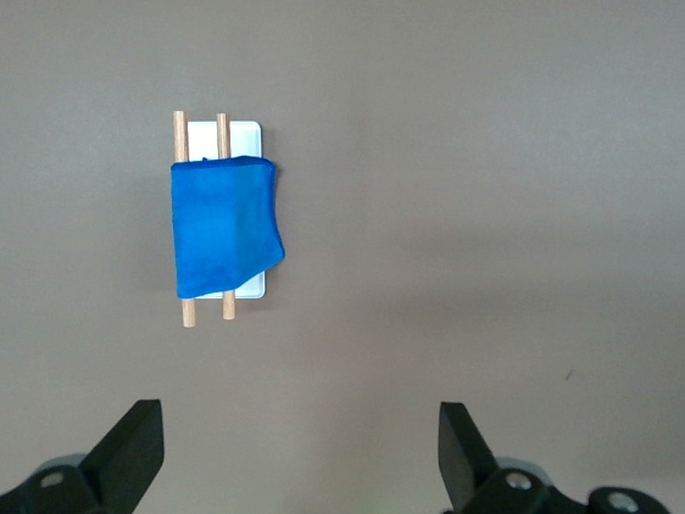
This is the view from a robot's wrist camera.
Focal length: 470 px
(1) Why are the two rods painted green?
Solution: They aren't green, they're a light wood colour.
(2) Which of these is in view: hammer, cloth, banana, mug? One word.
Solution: Cloth
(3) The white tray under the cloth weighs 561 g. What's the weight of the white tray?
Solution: The white tray weighs 561 g.
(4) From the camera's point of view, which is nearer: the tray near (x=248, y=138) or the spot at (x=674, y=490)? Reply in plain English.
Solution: Looking at the tray near (x=248, y=138) and the spot at (x=674, y=490), the camera sits closer to the tray near (x=248, y=138).
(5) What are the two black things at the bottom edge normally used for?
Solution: They're gripper fingers, used to grasp and hold objects.
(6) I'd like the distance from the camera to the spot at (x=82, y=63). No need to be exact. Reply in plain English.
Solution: The estimated depth of the spot at (x=82, y=63) from the camera is 60cm.
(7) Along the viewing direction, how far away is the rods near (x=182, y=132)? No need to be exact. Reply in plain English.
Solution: Along the camera's viewing axis, the rods near (x=182, y=132) is 50cm out.
